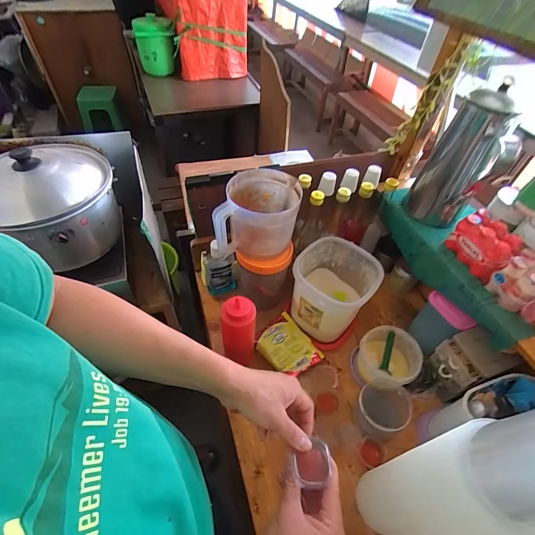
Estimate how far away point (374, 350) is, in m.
0.603
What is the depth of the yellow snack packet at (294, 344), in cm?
69.3
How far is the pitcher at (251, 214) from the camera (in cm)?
63.0
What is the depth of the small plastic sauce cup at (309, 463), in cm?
37.0
